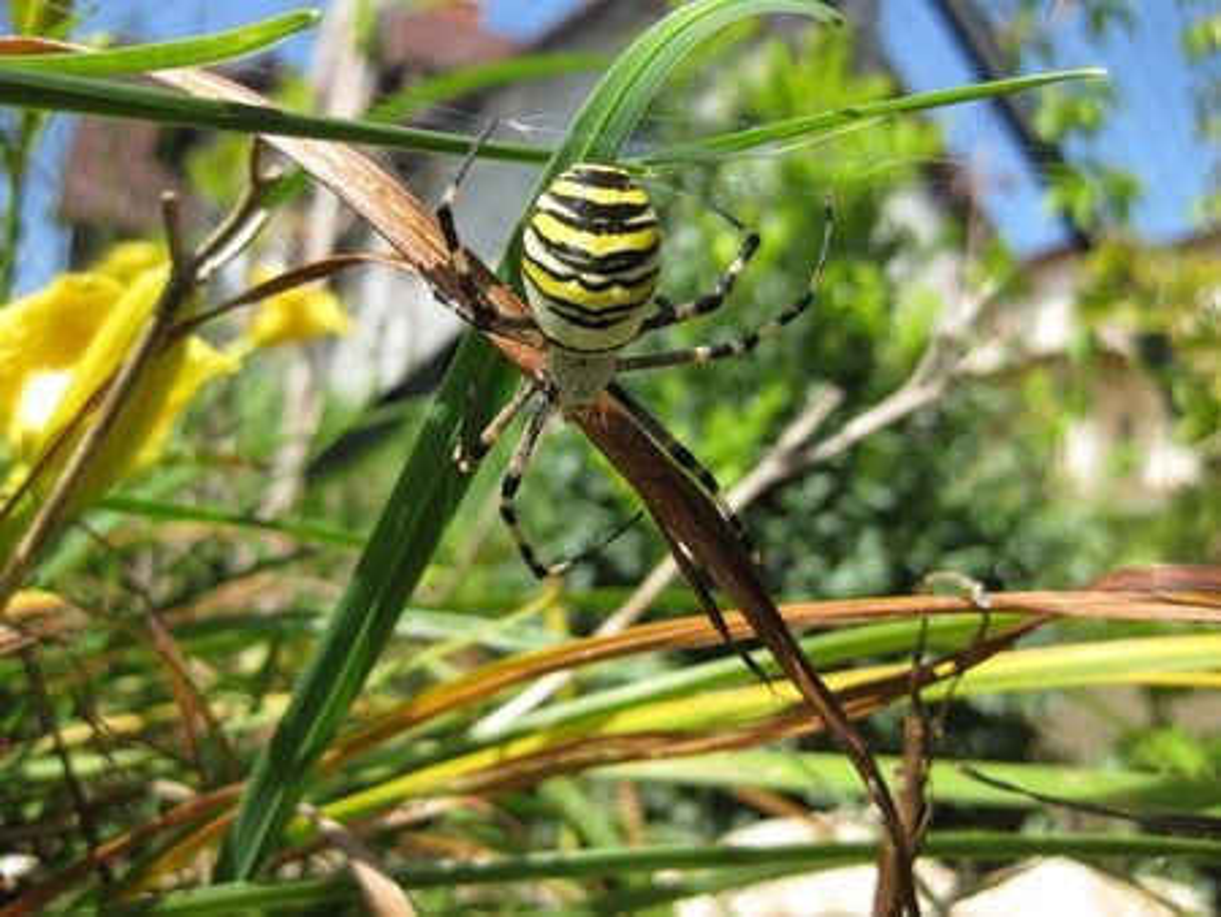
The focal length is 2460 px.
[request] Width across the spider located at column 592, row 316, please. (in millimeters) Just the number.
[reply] 29
